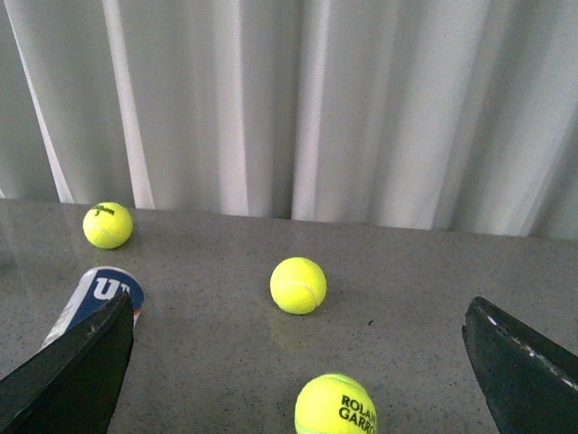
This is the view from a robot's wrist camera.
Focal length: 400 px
> How much should the claw move across and up or down to aim at the yellow ball @ 335,413? No need to be exact. Answer in a sentence.
Lining the jaws up with the yellow ball @ 335,413 requires a translation of 50 millimeters to the right and 214 millimeters down.
> i need the depth for the yellow ball @ 335,413
No need to be exact. Answer in a sentence.
The scene depth at the yellow ball @ 335,413 is 304 millimeters.
